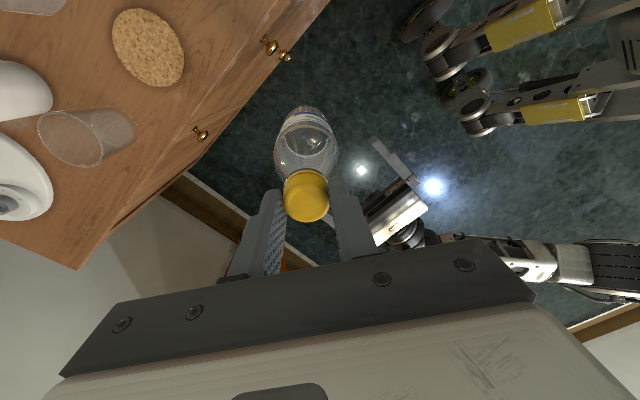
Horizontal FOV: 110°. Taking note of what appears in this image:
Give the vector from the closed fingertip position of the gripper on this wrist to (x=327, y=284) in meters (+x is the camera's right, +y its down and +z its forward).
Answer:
(0.011, 0.025, -0.093)

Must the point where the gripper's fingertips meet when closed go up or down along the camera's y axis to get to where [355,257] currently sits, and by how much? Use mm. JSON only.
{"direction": "down", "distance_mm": 23}

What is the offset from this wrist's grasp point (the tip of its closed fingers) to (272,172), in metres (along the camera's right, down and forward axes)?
(-0.266, -0.157, 1.160)

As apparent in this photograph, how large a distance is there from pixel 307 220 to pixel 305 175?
30 millimetres

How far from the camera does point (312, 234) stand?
5.095ft

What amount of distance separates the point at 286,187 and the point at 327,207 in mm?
29

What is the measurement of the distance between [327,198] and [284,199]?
27 mm

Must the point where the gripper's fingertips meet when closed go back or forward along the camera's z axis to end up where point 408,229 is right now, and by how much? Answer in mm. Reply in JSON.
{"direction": "forward", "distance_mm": 185}

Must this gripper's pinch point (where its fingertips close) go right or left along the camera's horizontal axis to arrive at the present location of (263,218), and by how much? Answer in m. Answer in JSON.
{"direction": "left", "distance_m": 0.020}

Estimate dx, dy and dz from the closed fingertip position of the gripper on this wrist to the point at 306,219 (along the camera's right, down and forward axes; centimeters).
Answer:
(0.0, 1.6, -0.2)

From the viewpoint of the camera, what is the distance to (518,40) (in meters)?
0.495

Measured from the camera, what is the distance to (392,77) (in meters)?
1.099

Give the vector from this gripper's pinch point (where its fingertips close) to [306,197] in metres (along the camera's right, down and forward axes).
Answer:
(0.001, 0.001, -0.010)

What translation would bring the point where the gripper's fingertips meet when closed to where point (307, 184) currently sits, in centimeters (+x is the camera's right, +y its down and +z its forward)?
(0.1, -0.7, -1.5)

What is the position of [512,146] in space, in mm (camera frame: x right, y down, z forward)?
(1112, -309, 1307)

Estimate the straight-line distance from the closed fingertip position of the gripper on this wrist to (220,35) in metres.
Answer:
0.343

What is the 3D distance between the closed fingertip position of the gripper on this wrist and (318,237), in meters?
1.440

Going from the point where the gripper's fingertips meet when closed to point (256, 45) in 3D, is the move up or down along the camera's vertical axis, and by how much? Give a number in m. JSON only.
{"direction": "up", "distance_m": 0.314}

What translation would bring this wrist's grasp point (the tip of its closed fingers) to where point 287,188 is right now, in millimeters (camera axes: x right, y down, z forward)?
(-11, -4, -10)

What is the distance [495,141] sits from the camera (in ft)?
4.222
